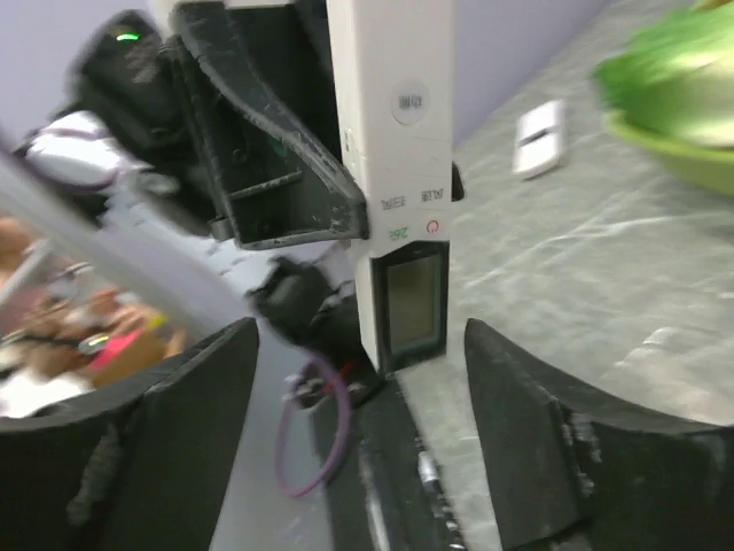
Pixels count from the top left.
Q1. Along the approach vector, what's the offset from the TCP to the remote control at (397, 137)?
A1. 3.0 centimeters

Q2. Which side would I find the remote control at (397, 137) on relative to my fingers, left or right?
A2. right

